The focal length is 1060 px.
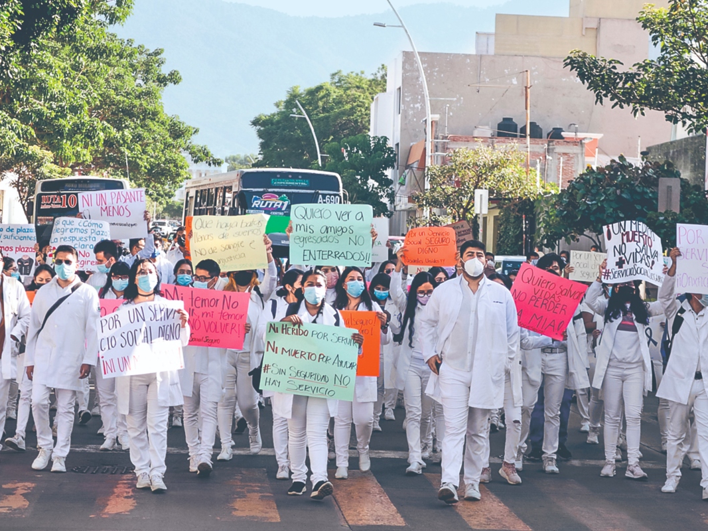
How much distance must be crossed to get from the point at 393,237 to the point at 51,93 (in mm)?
10338

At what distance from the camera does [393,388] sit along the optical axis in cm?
1214

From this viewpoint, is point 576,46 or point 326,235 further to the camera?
point 576,46

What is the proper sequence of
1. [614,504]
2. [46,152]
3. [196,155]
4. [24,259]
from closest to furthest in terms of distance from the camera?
[614,504]
[24,259]
[46,152]
[196,155]

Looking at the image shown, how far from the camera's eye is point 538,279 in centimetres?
998

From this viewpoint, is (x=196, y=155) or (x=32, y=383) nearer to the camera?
(x=32, y=383)

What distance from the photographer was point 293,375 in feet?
27.8

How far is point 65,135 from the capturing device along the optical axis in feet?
86.8

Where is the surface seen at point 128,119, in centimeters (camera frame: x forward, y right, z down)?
(4519, -963, -622)

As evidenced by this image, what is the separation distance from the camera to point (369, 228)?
10999mm

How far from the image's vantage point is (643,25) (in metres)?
15.2

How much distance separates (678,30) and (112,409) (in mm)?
9695

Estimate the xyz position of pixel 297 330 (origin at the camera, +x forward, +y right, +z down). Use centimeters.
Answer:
(859, -46, 53)

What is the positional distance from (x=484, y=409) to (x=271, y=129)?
68.4m

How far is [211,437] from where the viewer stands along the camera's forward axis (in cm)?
906

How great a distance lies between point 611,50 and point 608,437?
4605 cm

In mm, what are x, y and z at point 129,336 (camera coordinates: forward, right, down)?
(8373, -1780, 559)

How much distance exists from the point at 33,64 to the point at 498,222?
21458mm

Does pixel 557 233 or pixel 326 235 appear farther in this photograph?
pixel 557 233

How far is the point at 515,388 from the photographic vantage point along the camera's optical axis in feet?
31.2

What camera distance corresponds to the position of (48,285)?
930 centimetres

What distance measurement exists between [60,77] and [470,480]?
1862cm

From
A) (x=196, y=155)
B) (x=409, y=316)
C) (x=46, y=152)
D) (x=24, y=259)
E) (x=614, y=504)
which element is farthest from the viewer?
(x=196, y=155)
